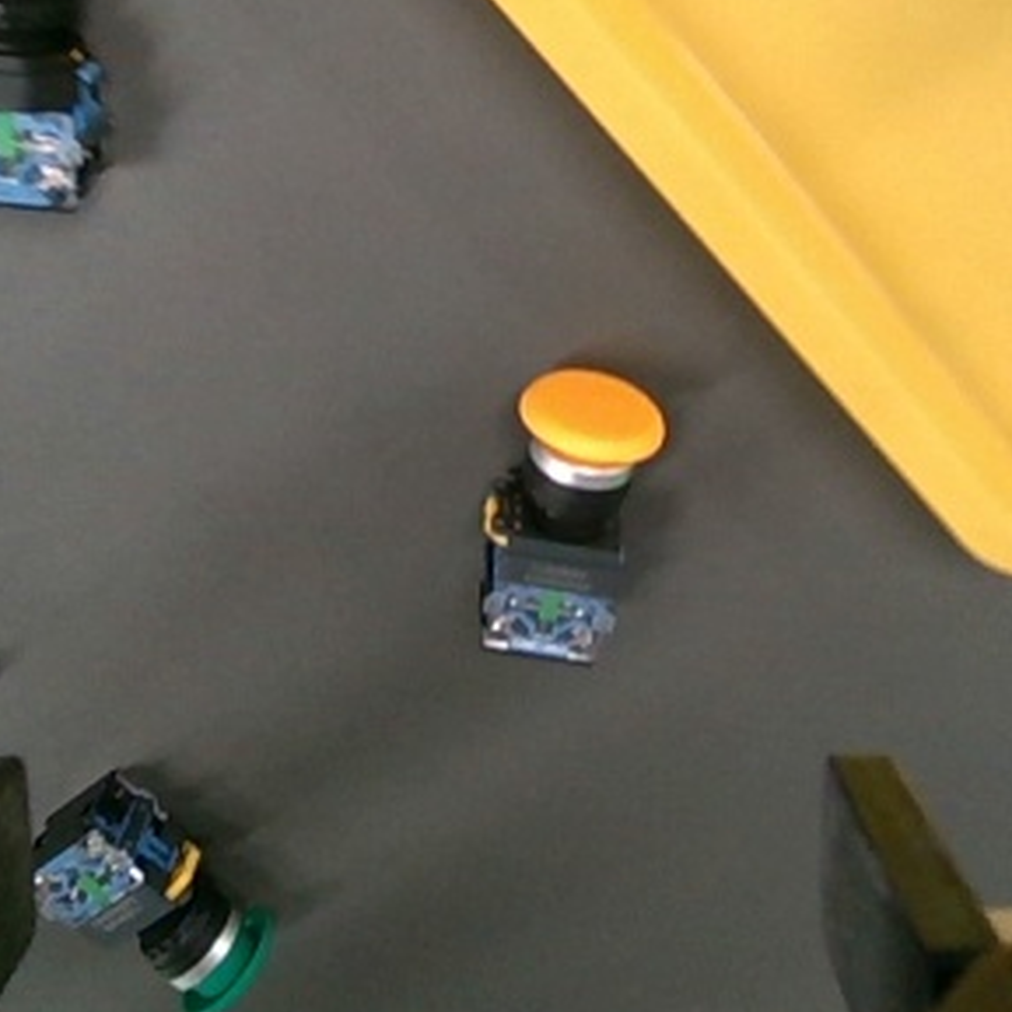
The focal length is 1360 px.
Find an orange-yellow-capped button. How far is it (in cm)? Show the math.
Location: (586, 418)
Edges: (530, 387), (655, 450)
Size in pixels = √((655 - 530)² + (450 - 387)²) = 140 px
True size ≈ 3.7 cm
Depth = focal length × true size / size in pixels = 1360 × 3.7 / 140 = 35.9 cm
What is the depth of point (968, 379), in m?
0.378
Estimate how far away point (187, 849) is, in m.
0.437
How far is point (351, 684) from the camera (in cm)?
42.2
